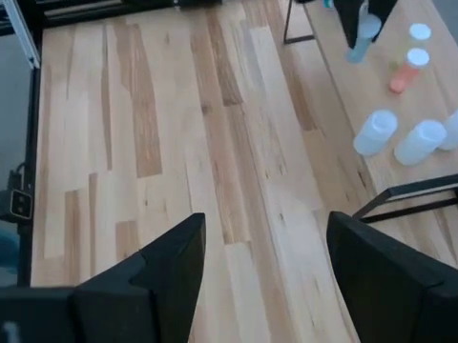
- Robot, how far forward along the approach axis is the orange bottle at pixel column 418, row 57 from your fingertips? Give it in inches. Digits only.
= 12.2
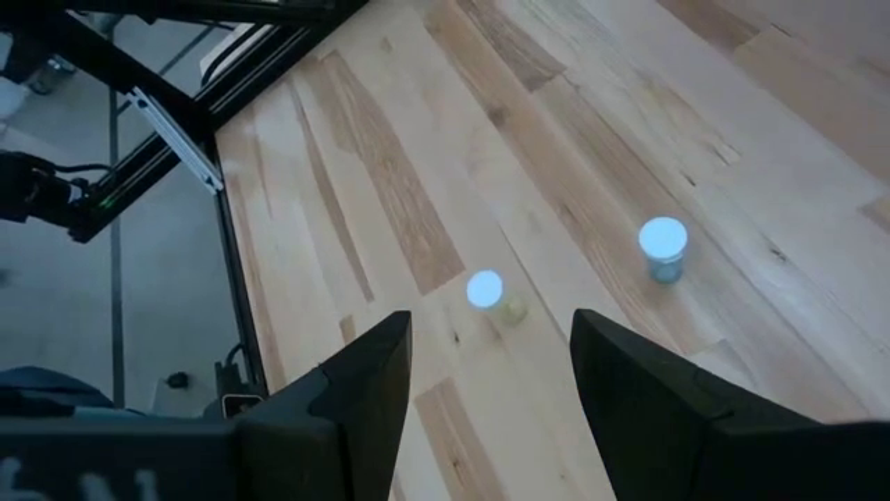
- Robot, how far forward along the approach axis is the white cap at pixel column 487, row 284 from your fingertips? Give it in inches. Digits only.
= 7.3
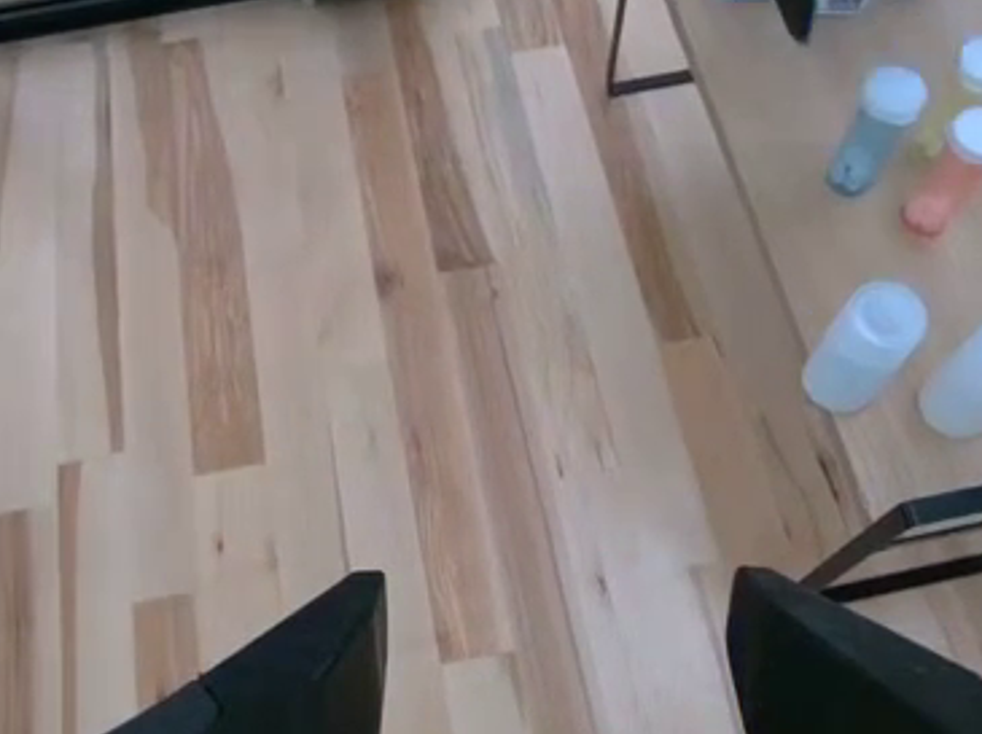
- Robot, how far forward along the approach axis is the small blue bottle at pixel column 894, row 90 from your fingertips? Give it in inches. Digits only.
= 12.9
